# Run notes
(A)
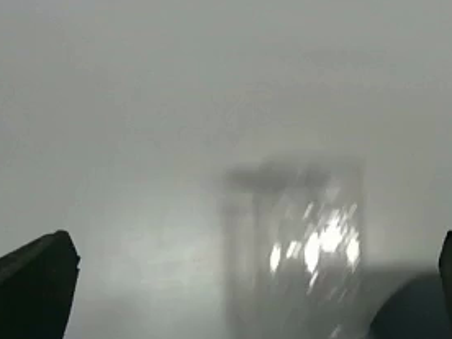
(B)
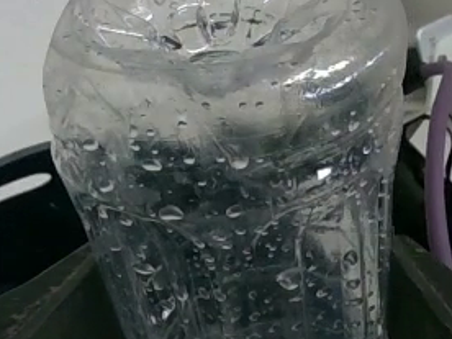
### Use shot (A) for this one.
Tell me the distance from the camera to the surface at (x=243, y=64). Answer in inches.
14.7

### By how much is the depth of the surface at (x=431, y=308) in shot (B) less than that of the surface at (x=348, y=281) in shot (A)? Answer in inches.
10.8

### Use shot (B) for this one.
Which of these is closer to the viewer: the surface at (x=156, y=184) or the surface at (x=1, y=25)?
surface at (x=156, y=184)

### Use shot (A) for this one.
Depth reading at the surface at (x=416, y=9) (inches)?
16.3

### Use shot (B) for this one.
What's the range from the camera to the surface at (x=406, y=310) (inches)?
4.6

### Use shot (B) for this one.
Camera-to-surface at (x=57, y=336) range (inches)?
4.1

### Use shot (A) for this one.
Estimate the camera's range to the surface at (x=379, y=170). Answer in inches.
15.3

